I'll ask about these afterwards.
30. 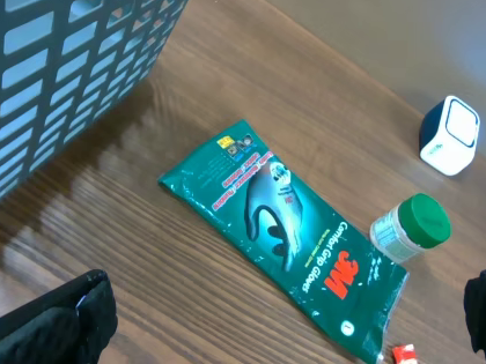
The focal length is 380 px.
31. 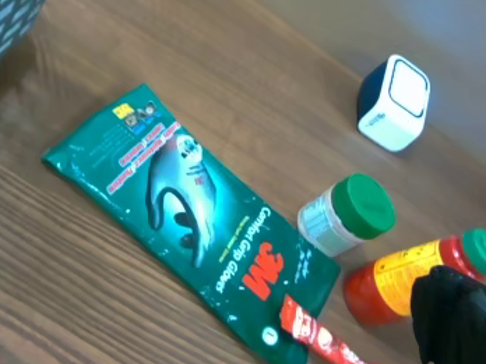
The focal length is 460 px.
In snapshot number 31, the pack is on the left.
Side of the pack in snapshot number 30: right.
